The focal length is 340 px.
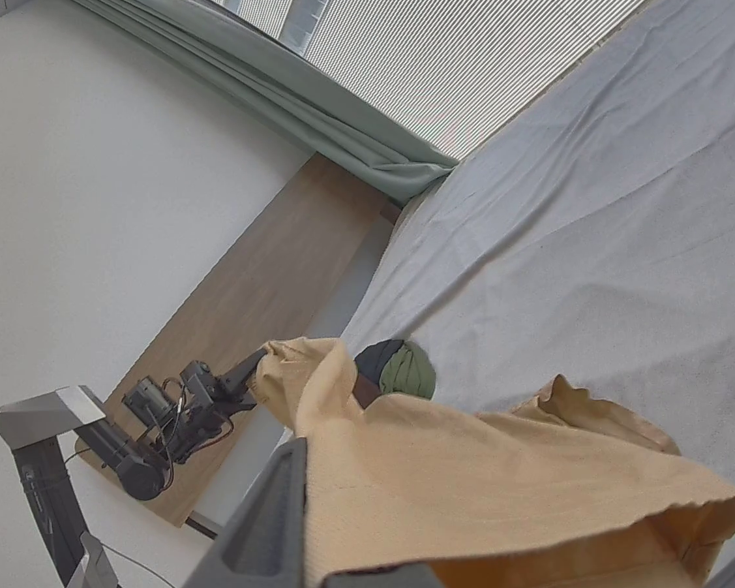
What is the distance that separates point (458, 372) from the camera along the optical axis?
542mm

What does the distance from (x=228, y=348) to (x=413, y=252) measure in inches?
25.79

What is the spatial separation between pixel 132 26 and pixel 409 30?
1338mm

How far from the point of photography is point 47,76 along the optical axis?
36.62 inches

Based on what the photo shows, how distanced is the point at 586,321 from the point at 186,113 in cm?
158.7

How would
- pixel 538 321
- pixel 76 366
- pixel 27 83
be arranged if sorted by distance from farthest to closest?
pixel 27 83
pixel 76 366
pixel 538 321

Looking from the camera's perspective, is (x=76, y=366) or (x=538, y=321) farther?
(x=76, y=366)

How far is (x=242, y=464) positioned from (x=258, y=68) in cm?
144.8

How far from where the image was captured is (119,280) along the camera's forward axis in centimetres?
92.7

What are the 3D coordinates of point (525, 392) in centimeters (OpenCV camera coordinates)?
(19.6, 12.1, 40.2)

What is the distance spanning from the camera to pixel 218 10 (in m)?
1.085

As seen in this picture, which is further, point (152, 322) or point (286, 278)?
point (286, 278)

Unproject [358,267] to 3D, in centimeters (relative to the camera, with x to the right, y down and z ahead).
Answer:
(-3.5, -10.6, 135.6)

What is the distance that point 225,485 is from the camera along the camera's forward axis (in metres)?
0.898

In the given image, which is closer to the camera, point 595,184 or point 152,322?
point 595,184

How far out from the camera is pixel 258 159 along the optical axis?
1.332m

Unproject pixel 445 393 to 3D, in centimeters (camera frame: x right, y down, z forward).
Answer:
(12.6, 15.7, 53.4)

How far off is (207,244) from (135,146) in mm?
541

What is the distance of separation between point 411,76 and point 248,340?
3.609 ft

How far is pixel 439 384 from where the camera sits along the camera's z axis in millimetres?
565

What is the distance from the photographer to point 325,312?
1226mm

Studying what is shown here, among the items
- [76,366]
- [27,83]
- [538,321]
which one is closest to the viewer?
[538,321]

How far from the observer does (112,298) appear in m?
0.901
